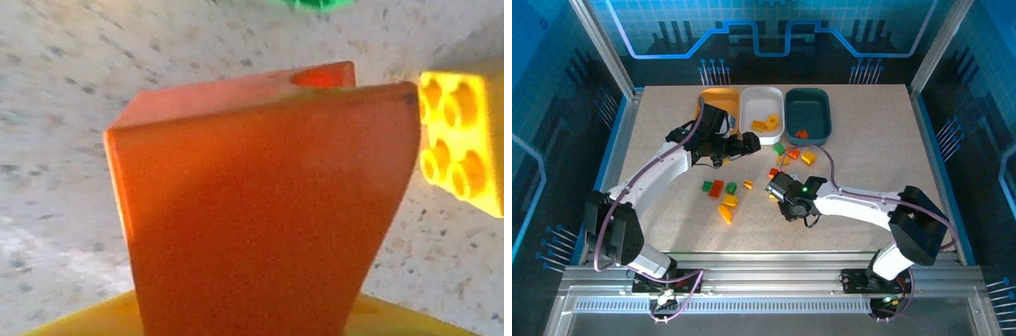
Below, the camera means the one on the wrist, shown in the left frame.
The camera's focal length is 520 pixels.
- how do i move the hand so it points straight at the orange-red brick @ (254, 233), left/right and up/down
Reply in plain English.
- Relative to where the gripper currently aims, the orange-red brick @ (254, 233) lies 0.1 cm to the right and 3.1 cm up.
